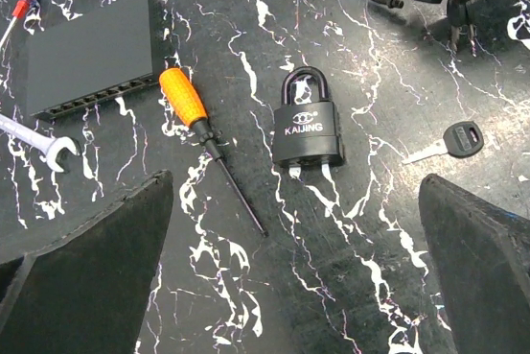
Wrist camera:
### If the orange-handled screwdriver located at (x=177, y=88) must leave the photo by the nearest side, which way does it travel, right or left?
Left

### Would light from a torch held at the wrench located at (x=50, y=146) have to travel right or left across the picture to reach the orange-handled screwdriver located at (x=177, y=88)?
Right

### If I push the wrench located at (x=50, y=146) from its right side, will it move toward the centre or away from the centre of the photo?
Away from the centre

